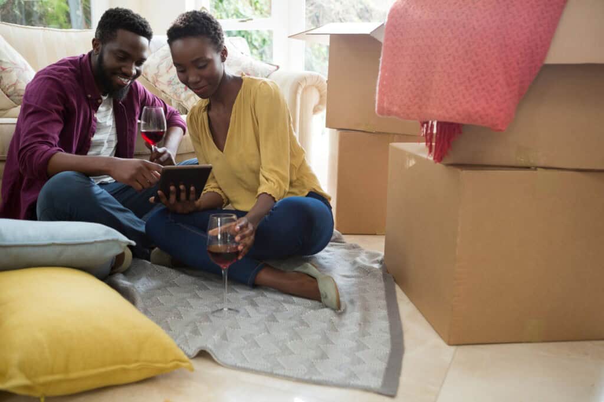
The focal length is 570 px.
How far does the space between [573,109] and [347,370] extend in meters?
0.72

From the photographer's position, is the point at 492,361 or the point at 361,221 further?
the point at 361,221

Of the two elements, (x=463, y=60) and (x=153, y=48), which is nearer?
(x=463, y=60)

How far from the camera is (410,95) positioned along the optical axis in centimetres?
117

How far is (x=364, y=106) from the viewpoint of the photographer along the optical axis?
7.30 ft

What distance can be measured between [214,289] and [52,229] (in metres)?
0.47

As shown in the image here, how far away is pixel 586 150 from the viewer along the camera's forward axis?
4.04ft

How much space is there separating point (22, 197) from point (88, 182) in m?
0.25

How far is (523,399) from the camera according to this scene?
3.50ft

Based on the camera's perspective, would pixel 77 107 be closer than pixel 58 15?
Yes

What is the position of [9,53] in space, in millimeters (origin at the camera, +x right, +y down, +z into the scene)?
(-1275, -642, 2490)

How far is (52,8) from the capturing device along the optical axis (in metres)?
3.67

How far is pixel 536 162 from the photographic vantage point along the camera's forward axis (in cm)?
125

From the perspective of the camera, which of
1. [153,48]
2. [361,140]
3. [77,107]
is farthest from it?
[153,48]

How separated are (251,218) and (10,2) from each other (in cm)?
286

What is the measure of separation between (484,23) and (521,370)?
0.71 m

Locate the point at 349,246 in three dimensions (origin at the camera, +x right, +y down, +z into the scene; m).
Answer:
(0.17, 0.16, 2.04)

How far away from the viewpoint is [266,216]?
1.60 m

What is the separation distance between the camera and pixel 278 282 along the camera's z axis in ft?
5.06

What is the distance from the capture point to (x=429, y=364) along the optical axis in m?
1.20

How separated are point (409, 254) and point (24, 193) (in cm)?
117

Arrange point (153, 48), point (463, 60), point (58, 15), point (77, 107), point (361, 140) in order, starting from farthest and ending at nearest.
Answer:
point (58, 15) > point (153, 48) > point (361, 140) > point (77, 107) > point (463, 60)

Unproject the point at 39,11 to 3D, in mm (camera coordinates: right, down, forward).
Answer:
(-1660, -1198, 3607)
